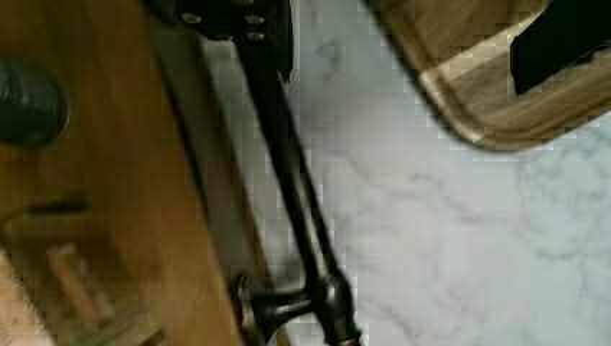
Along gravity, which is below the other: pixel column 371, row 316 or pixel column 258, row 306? pixel column 371, row 316
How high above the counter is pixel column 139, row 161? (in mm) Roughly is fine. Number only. 127
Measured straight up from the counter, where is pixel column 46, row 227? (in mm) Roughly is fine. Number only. 170
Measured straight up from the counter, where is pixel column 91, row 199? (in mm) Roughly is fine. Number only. 128
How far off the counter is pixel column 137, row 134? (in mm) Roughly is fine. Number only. 127
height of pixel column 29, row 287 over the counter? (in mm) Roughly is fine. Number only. 192
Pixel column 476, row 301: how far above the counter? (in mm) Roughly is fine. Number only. 0
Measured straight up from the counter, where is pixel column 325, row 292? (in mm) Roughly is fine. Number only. 86
